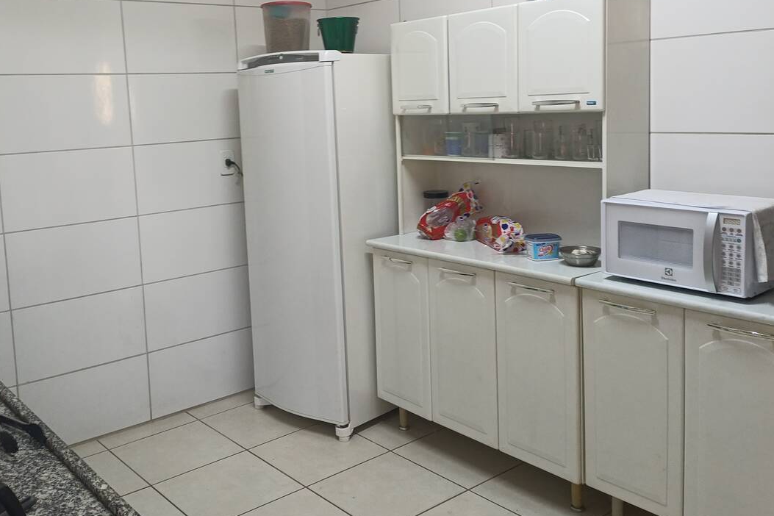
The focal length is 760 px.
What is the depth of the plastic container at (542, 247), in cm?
277.2
